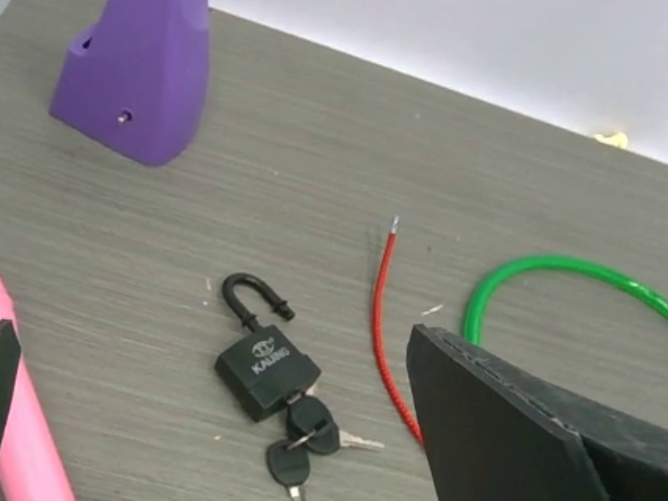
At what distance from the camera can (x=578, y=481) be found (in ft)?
0.280

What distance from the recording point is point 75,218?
481 mm

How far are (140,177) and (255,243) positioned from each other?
10.8 centimetres

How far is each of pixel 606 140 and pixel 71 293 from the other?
26.45 inches

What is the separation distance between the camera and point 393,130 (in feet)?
2.303

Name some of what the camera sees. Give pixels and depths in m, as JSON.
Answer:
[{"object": "black padlock", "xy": [268, 370], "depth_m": 0.432}]

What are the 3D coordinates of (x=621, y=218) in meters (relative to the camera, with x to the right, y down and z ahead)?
(0.294, -0.033, 0.756)

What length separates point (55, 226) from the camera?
1.535 ft

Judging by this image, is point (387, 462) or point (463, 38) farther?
point (463, 38)

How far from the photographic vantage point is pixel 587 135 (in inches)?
34.08

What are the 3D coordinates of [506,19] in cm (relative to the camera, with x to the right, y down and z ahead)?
(18.0, -24.7, 76.2)

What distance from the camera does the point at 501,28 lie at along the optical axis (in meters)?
0.770

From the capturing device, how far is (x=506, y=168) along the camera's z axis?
28.98 inches

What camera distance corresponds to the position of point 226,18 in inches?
28.34

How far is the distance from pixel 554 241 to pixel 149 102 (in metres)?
0.406

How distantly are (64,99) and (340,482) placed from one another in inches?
14.15

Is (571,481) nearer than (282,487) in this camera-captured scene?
Yes

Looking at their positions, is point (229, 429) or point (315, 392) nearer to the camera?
point (229, 429)
